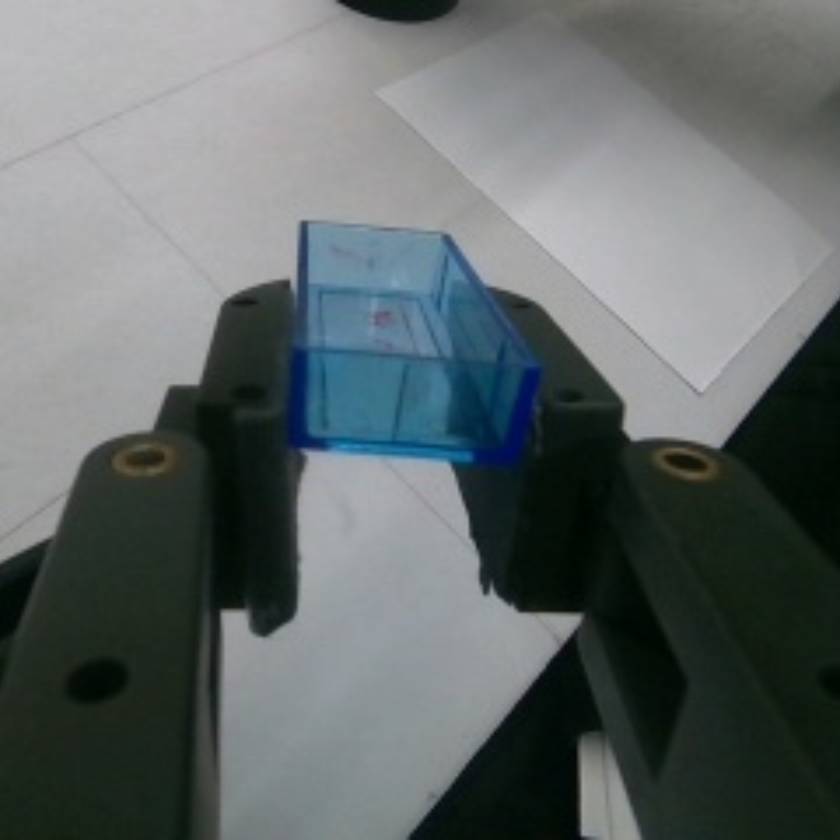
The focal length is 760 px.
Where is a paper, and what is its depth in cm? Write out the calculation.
Location: (680, 239)
Opposite edges: (470, 50), (765, 318)
Size in the image = √((765 - 470)² + (318 - 50)²) = 399 px
Real size ≈ 14.6 cm
Distance from the camera = focal length · real size / size in the image = 760 · 14.6 / 399 = 27.8 cm
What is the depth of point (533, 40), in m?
0.30
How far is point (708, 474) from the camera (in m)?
0.08
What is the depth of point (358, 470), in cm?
19.9
